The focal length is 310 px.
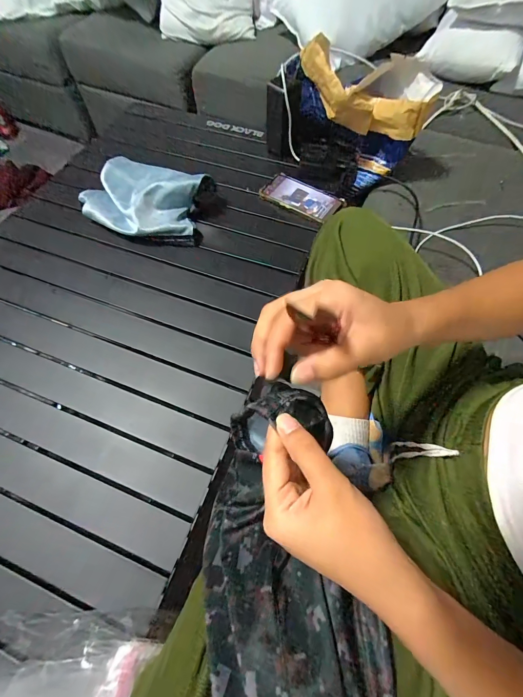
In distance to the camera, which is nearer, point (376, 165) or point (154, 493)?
point (154, 493)

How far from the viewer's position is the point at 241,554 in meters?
0.278

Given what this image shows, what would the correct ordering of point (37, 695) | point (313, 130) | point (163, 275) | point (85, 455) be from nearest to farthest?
point (37, 695), point (85, 455), point (163, 275), point (313, 130)

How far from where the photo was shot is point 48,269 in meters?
0.557

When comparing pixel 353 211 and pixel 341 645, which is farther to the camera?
pixel 353 211

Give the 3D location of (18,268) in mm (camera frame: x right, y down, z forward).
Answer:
(-434, -142, 556)

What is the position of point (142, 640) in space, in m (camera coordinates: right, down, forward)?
(-0.121, 0.296, 0.316)

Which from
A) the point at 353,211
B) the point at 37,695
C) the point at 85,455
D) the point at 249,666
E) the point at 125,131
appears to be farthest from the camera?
the point at 125,131

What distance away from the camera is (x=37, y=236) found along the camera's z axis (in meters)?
0.597

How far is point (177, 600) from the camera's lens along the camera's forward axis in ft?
1.104

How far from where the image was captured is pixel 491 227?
0.660 metres

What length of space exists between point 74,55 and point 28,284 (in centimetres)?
114.3

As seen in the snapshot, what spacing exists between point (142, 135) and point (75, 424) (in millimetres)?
1423

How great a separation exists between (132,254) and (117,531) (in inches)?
17.58

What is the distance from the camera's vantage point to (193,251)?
1.897ft

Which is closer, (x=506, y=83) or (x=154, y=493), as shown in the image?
(x=154, y=493)

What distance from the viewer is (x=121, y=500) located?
389 mm

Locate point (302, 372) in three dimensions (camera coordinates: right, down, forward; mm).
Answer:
(26, 15, 195)

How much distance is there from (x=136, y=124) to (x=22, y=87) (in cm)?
43.7

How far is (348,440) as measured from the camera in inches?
18.05

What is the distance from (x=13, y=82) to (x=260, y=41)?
0.984m

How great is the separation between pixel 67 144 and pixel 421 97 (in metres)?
1.551

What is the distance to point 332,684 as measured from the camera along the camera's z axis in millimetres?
208
